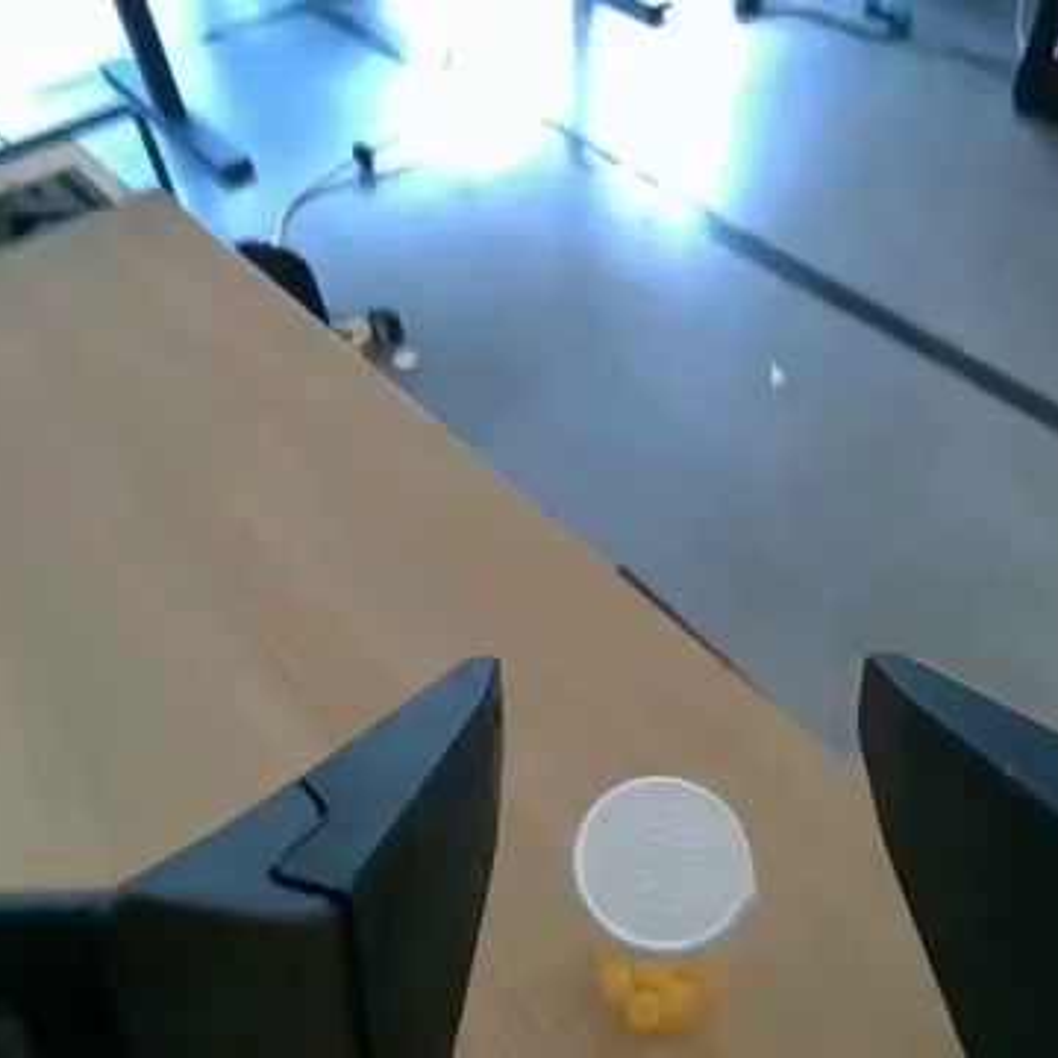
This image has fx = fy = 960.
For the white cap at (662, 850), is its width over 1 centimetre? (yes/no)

yes

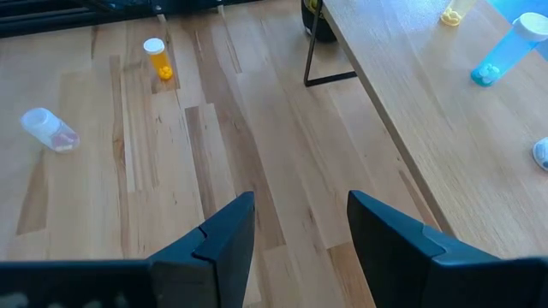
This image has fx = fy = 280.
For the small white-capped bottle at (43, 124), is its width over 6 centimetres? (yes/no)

no

